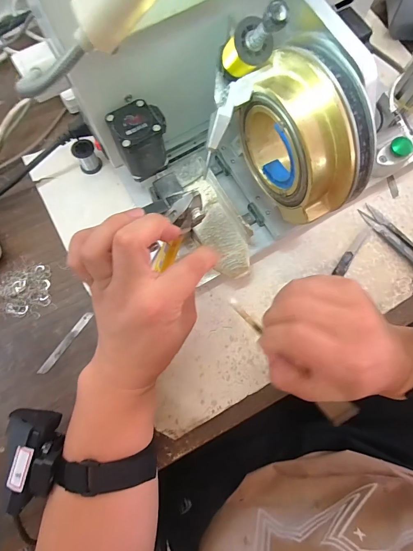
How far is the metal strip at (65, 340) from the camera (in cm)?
35.7
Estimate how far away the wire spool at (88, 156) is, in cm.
39.3
